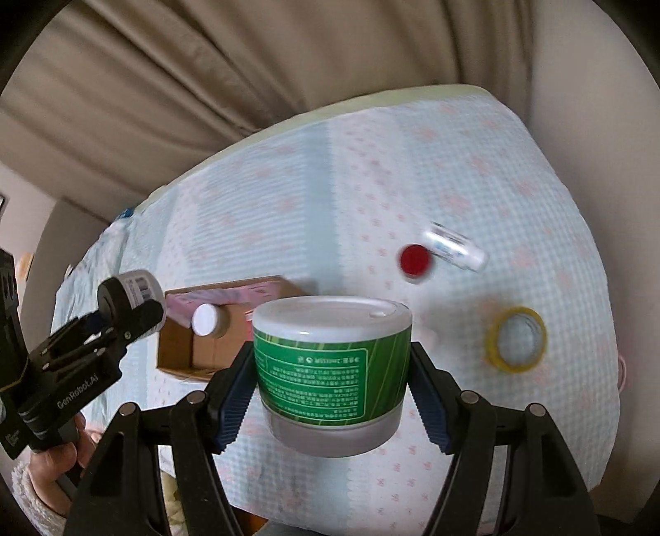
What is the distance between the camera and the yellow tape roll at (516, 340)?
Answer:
12.1 inches
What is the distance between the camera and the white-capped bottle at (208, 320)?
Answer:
18.7 inches
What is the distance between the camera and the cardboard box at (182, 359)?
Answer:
18.9 inches
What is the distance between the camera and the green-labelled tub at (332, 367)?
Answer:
3.1 inches
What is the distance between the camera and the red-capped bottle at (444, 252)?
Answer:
14.4 inches
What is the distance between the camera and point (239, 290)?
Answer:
16.7 inches
